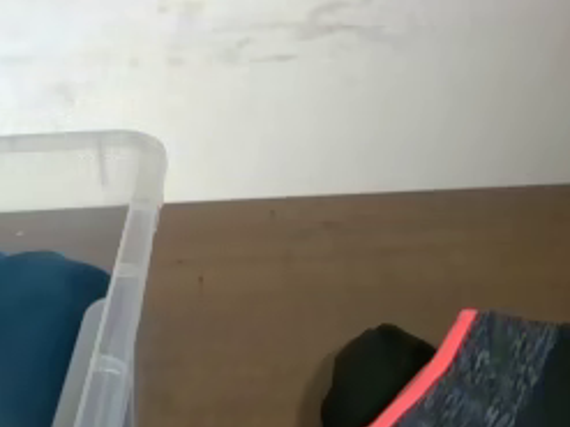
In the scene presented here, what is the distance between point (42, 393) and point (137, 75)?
0.368 m

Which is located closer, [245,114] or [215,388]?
[215,388]

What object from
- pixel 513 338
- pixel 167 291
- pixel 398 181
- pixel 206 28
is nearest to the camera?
pixel 513 338

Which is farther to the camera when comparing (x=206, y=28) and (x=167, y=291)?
(x=206, y=28)

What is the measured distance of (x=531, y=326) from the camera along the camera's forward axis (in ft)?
1.250

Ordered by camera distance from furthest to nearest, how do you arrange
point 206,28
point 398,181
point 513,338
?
point 398,181, point 206,28, point 513,338

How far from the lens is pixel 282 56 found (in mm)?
600

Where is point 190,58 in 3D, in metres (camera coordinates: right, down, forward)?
(-0.075, -0.119, 0.588)

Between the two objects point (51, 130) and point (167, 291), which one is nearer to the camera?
point (167, 291)

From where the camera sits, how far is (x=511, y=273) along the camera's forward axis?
0.533m

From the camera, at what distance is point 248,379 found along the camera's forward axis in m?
0.408

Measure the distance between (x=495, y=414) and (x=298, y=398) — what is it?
111 mm

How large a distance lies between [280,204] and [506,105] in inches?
7.51

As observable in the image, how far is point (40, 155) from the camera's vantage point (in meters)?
0.370

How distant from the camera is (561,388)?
1.117 feet

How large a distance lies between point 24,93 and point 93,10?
8.4cm

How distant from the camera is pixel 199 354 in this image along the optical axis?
0.429m

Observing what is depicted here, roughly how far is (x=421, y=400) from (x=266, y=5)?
14.07 inches

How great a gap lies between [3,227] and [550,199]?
1.458 ft

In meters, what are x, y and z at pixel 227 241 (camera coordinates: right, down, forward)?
(-0.045, 0.021, 0.567)

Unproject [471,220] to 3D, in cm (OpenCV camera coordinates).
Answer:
(13.7, 0.7, 61.0)

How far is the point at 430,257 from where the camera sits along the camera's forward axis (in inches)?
21.70

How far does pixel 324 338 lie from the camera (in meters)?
0.451
